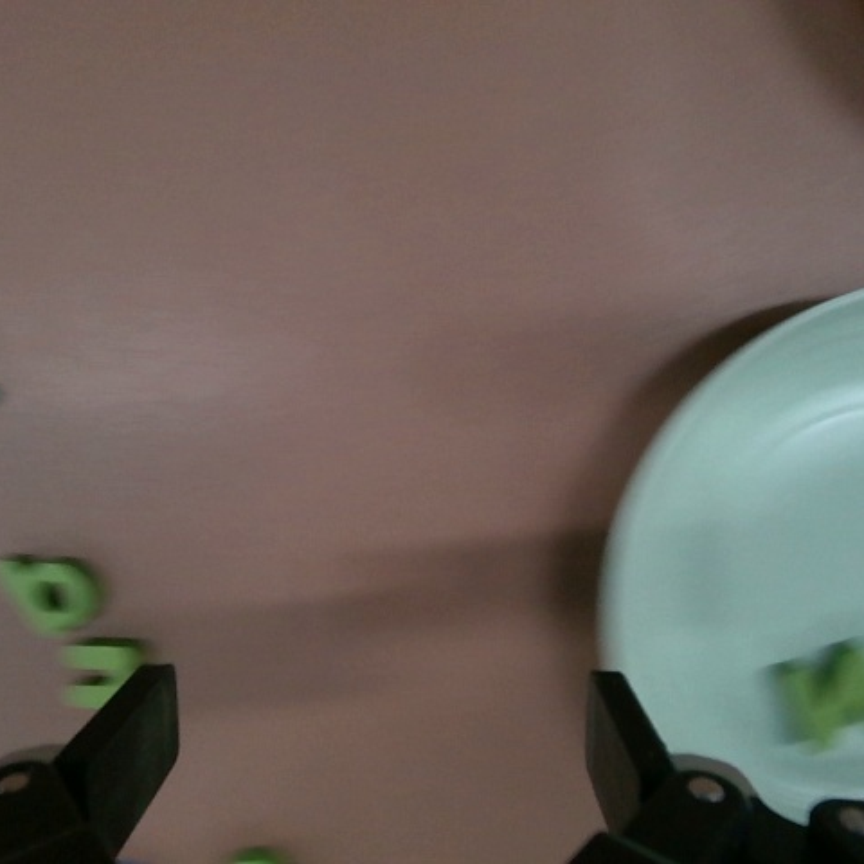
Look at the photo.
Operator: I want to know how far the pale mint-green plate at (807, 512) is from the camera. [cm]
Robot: 23.2 cm.
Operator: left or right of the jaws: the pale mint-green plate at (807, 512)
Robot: Right.
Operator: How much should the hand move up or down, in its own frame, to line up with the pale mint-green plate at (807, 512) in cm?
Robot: 3.2 cm up.
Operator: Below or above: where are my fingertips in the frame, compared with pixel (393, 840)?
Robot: Above.
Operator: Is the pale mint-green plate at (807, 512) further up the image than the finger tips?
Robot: Yes.
